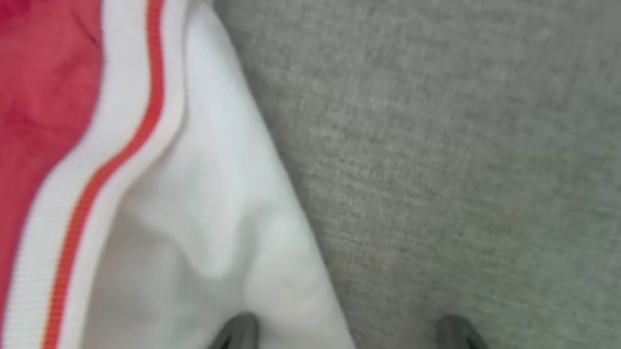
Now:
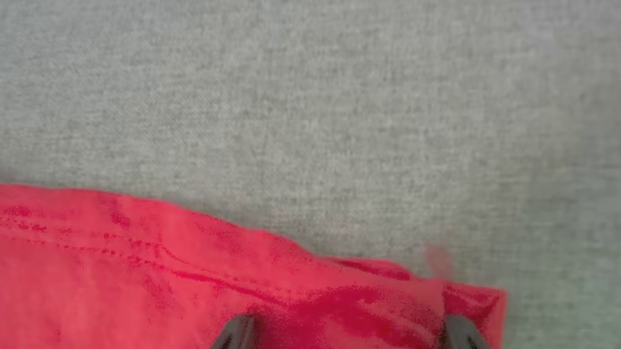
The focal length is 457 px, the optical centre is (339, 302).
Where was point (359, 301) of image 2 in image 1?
moved
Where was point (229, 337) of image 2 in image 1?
on the gripper
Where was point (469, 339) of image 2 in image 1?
on the gripper
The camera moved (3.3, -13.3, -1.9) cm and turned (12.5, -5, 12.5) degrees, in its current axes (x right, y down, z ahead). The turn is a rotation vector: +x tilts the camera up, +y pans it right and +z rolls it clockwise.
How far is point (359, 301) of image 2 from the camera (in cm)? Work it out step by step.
Match in image 1: it moved, so can't triangulate
Depth by eye ≈ 11.1 cm
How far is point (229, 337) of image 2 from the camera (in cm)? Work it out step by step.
Match in image 1: it moves with the camera, so can't triangulate
Depth by eye ≈ 10.1 cm
